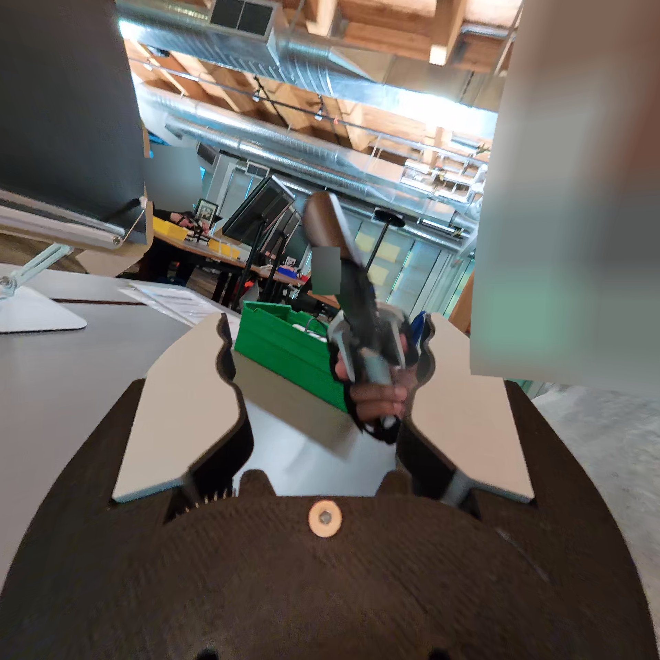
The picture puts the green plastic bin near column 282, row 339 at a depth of 0.523 meters.
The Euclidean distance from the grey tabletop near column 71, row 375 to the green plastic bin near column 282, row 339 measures 0.294 meters.
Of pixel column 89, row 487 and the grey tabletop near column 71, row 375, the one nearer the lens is pixel column 89, row 487.
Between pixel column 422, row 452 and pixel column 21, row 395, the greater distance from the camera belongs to pixel column 21, row 395.
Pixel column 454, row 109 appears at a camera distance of 2.263 meters.
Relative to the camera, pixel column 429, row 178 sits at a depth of 4.471 meters.
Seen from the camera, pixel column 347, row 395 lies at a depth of 0.310 meters.
